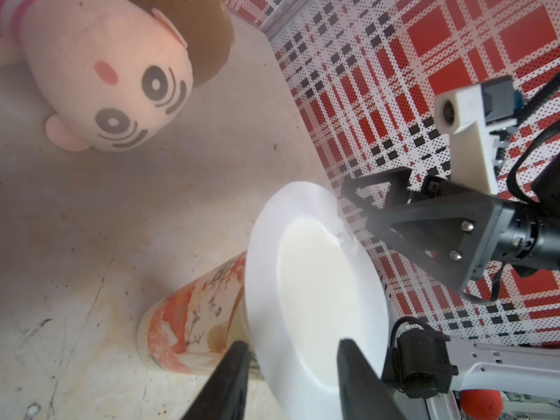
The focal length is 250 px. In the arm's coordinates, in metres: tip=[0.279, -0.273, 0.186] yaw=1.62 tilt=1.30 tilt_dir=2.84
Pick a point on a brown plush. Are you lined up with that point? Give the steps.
Brown plush: at (199, 17)
Going straight down, the gripper lands at: (285, 353)
Gap right in the image ≈ -0.078 m
Gap up in the image ≈ 0.305 m
Image right, in the arm's axes = (cos(yaw), sin(yaw)) = (cos(1.62), sin(1.62)) = (-0.049, 0.999)
Image up, in the arm's axes = (-sin(yaw), cos(yaw)) = (-0.999, -0.049)
Move = gap right × image right + gap up × image up = -0.078 × (-0.049, 0.999) + 0.305 × (-0.999, -0.049) = (-0.301, -0.093) m
New position = tip + move = (0.279, -0.273) + (-0.301, -0.093) = (-0.022, -0.366) m
Distance to move = √((-0.301)² + (-0.093)²) = 0.315 m
Lined up (within 0.02 m)? 0.315 ≥ 0.02, so no
